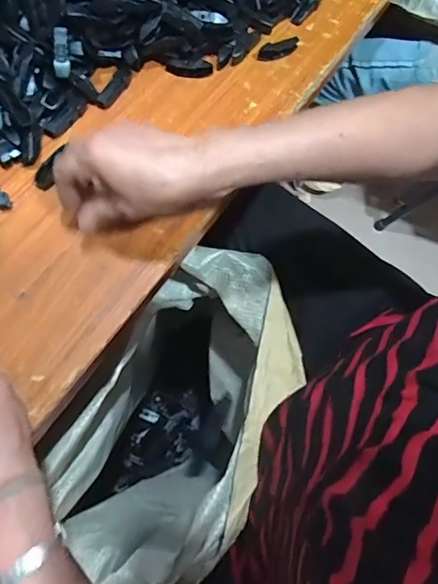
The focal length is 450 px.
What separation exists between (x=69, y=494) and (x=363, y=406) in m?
0.314

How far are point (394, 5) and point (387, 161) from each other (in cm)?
50.2

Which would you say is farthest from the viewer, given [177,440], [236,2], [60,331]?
[177,440]

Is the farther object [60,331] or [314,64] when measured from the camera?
[314,64]

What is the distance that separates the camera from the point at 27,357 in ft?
1.262

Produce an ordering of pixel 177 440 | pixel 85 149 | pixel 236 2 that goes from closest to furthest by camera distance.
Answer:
pixel 85 149 → pixel 236 2 → pixel 177 440

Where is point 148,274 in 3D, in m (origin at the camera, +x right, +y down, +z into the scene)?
(-0.063, -0.018, 0.410)

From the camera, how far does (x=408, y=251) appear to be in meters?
1.090

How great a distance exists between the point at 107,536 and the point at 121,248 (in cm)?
26.7

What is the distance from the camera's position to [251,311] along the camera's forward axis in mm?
511

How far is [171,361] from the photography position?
2.853ft

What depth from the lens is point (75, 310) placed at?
399 mm

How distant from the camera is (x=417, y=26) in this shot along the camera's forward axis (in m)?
0.653

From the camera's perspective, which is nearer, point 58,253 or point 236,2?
point 58,253

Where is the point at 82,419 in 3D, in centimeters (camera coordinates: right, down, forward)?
(-13.1, 11.8, 46.3)

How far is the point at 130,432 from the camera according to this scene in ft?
2.805

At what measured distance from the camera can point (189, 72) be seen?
46.7cm

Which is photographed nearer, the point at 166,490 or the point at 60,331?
the point at 60,331

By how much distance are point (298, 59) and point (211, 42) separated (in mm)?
104

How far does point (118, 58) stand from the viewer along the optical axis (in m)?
0.456

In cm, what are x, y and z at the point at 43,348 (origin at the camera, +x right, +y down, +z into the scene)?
(-14.5, 4.4, 38.9)

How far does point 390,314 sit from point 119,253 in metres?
0.285

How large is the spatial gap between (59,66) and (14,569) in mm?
400
